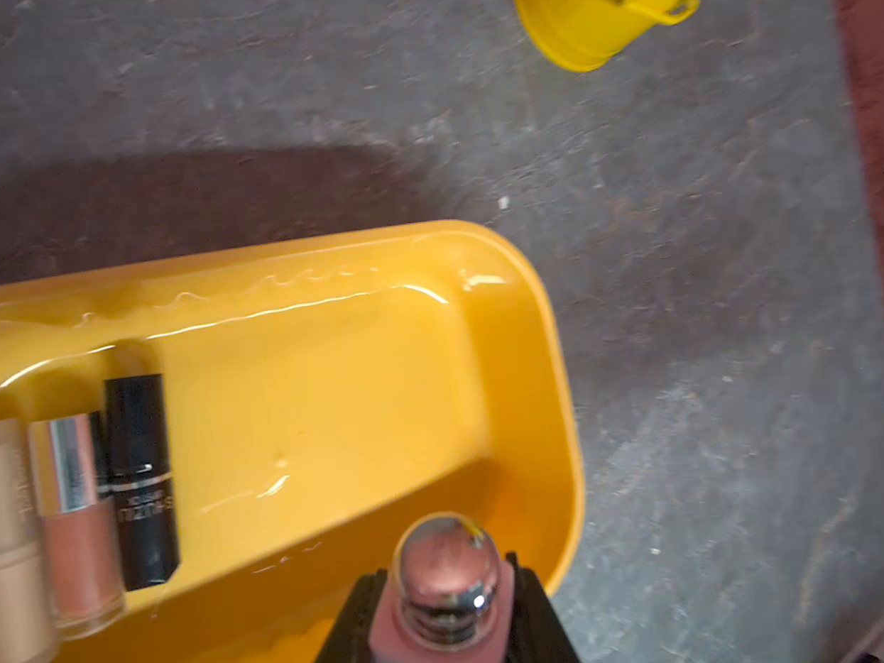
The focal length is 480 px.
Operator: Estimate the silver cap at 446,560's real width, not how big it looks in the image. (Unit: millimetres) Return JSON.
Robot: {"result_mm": 16}
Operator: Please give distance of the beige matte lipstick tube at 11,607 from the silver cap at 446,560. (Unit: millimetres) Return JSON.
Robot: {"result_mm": 187}
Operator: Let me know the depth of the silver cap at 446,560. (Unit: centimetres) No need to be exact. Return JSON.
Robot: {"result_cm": 7}
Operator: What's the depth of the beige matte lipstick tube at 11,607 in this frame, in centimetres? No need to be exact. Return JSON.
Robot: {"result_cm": 17}
